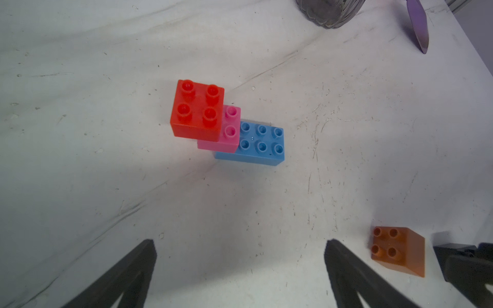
1. Hey, the place where the red brick at (197, 108) is: how would the light-blue brick at (262, 144) have to move to get there, in the camera's left/right, up/down and forward/back?
A: left by 4.8 cm, up by 2.0 cm, back by 4.3 cm
B: left by 4.8 cm, down by 2.0 cm, back by 4.3 cm
C: right by 4.8 cm, down by 2.0 cm, back by 4.3 cm
D: right by 4.8 cm, up by 2.0 cm, back by 4.3 cm
A
2. In which vertical direction within the image would the gripper move away from the pink brick at (230, 127)?
A: down
B: up
A
3. Does pushing the gripper 4 cm ahead make its fingertips overshoot the pink brick at (230, 127)?
A: Yes
B: No
B
